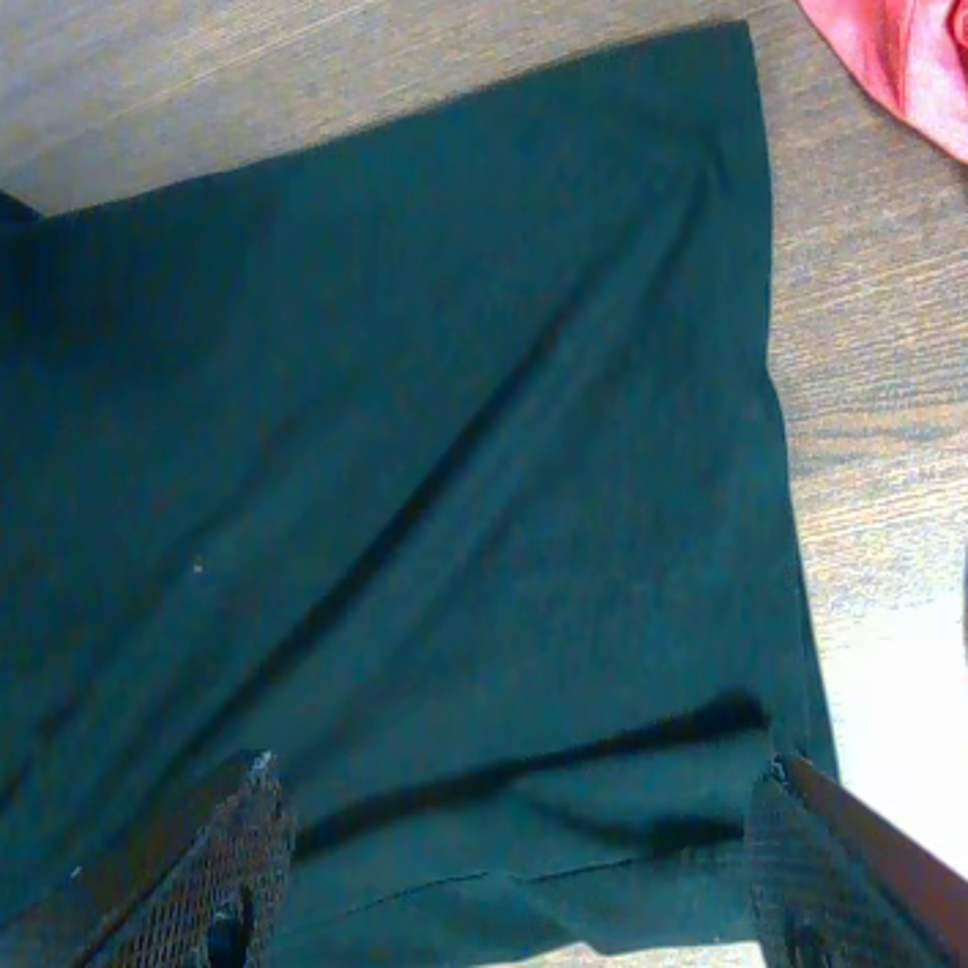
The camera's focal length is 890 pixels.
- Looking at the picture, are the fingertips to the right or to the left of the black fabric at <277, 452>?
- right
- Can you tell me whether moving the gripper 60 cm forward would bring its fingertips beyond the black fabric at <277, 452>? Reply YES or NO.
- YES
